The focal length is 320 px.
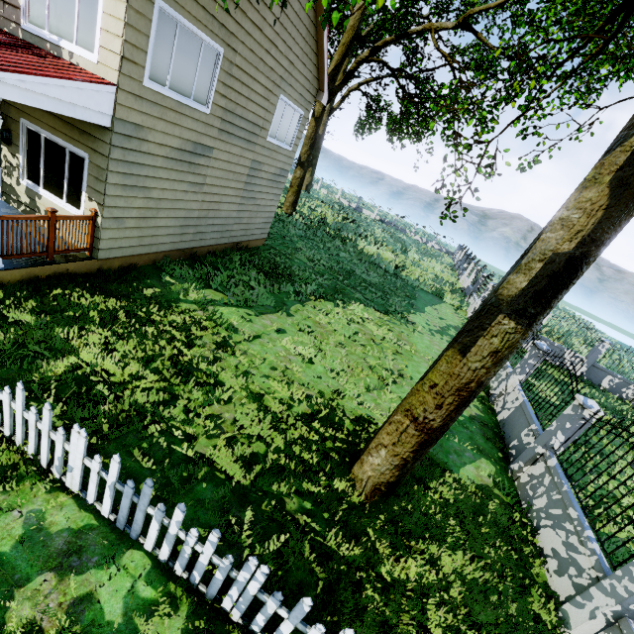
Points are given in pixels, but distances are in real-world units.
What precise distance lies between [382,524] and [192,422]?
3289 millimetres

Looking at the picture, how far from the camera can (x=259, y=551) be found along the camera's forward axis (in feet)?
12.7

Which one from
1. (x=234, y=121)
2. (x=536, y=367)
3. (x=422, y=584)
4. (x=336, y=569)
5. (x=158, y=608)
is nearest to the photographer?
(x=158, y=608)

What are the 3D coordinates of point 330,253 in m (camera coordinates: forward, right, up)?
(18.27, 0.77, 3.68)

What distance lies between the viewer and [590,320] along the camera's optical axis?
54.2 metres

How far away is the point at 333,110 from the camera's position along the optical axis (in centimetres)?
3616

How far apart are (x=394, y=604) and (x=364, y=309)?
964 cm

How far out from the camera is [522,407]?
8.67 m

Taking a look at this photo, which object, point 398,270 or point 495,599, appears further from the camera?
point 398,270

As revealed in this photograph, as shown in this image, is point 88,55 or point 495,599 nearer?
point 495,599

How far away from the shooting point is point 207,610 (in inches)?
127

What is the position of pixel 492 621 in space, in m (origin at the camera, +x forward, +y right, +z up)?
(4.21, 2.34, -4.05)

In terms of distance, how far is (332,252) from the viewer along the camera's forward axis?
59.8 ft

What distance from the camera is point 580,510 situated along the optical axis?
555 centimetres

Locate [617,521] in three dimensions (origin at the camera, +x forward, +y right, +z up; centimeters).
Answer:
(786, 745, -507)

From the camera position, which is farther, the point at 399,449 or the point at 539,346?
the point at 539,346

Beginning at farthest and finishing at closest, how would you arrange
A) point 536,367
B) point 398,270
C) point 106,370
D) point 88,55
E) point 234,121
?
point 398,270, point 536,367, point 234,121, point 88,55, point 106,370

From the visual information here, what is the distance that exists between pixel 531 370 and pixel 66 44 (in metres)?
13.6

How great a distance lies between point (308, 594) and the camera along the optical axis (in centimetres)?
369

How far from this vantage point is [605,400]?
15.7 m

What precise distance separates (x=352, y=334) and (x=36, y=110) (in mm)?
9261

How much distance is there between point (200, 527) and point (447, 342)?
12.0m

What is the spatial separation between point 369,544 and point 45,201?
9.48m
